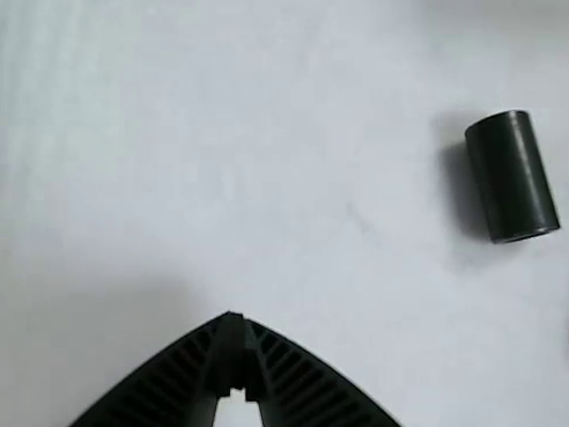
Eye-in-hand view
Taking its longest dimension, the sleeves measures about 35 mm.
